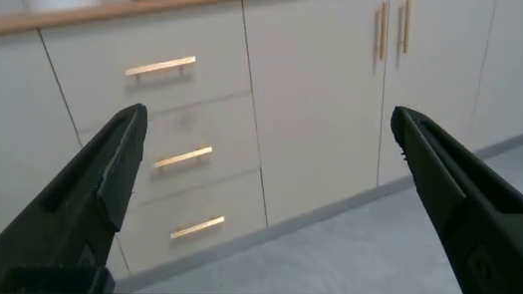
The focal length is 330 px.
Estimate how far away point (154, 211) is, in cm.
86.0
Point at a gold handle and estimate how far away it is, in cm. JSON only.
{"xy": [216, 221], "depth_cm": 93.4}
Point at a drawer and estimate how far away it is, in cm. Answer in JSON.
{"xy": [185, 212], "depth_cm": 89.8}
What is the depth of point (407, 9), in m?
0.913
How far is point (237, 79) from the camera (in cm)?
80.7
